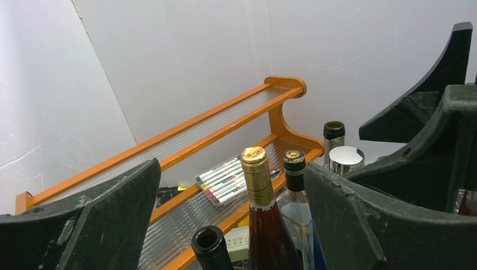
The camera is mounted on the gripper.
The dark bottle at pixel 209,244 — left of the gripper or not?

yep

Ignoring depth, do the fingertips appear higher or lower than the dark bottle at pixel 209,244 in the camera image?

The fingertips are higher in the camera image.

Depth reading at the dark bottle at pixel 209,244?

Its depth is about 9 in.

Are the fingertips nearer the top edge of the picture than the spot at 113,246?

Yep.

